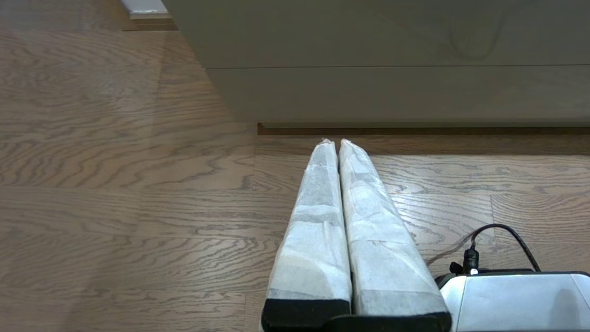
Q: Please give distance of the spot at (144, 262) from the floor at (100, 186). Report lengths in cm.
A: 25.2
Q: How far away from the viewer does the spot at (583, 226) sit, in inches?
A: 32.5
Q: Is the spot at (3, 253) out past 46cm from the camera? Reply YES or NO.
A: YES.
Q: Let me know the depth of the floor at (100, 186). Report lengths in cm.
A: 96.8
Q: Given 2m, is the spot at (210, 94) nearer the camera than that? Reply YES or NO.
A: YES.
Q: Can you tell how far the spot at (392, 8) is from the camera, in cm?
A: 49.0
